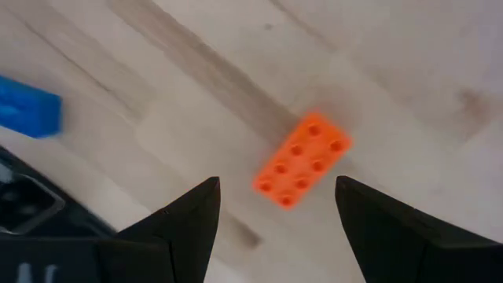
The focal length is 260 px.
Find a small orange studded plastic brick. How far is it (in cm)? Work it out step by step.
Position in the image: (302, 170)
Edges: (270, 199), (333, 124)
Apparent span = √((333 - 270)² + (199 - 124)²) = 98 px
Physical span ≈ 6.4 cm
Distance from the camera = focal length × physical span / apparent span = 260 × 6.4 / 98 = 17.0 cm
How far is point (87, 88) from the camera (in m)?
0.197
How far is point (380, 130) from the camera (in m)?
0.165
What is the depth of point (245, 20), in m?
0.160
